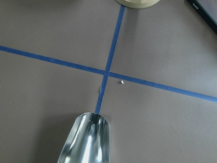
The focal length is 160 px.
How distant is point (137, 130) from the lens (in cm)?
33.8

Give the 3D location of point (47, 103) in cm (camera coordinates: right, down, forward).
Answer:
(-13.2, 4.9, 33.6)

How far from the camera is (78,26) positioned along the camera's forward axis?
34.8cm

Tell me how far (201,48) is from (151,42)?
0.114 m

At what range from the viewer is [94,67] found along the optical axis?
34.3cm

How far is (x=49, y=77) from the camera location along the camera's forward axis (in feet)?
1.113

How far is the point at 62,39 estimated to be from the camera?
13.58 inches

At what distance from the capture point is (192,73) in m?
0.349

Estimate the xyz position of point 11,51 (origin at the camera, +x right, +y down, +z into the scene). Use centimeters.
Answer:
(-21.3, -6.4, 34.0)

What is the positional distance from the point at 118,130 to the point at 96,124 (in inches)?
1.95

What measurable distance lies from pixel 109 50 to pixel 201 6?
22.2 cm

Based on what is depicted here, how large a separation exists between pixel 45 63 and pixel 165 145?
31.4 centimetres

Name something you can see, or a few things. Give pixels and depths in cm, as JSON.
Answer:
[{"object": "scoop", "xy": [86, 139], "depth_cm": 31.4}]

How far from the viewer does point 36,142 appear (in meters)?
0.330

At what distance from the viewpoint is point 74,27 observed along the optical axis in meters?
0.347
